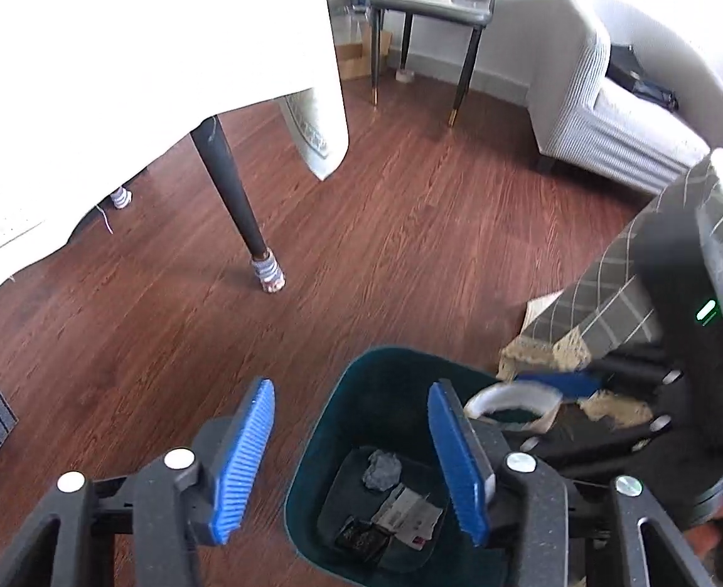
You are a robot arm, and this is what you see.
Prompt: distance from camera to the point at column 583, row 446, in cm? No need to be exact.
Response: 13 cm.

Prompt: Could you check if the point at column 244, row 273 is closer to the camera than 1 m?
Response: Yes.

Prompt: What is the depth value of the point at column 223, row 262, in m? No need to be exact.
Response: 0.78 m.

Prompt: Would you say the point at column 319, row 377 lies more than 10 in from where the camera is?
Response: Yes.

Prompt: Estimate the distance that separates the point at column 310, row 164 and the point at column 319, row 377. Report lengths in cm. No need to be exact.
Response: 35 cm.

